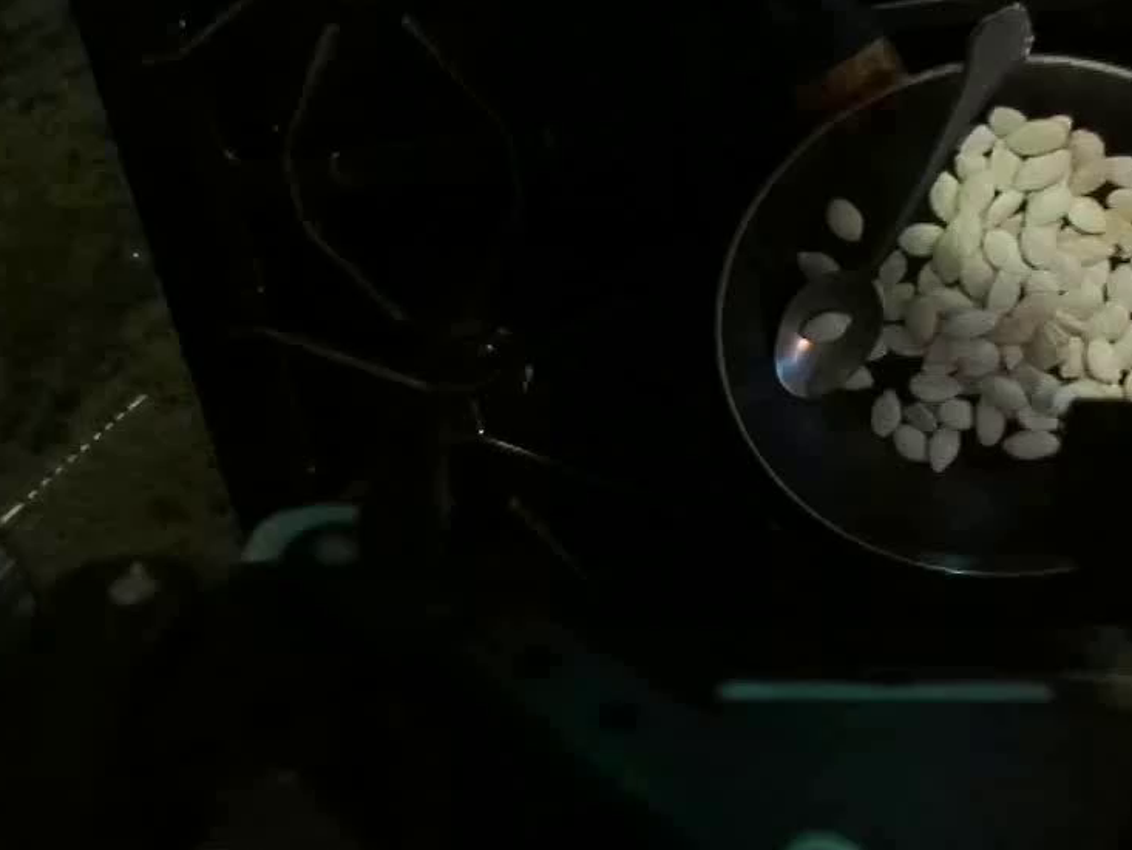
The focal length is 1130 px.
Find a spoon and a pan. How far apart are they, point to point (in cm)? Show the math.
Spoon: pixel (830, 322), depth ≈ 45.1 cm
Pan: pixel (975, 518), depth ≈ 45.5 cm
Offset in the image plane ≈ 9.9 cm
Depth offset = 45.5 - 45.1 = 0.4 cm
Straight-line distance = √(offset in the image plane² + depth offset²) = √(9.9² + 0.4²) = 9.9 cm
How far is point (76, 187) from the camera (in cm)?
58.1
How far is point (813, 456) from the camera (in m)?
0.46
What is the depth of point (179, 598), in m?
0.11
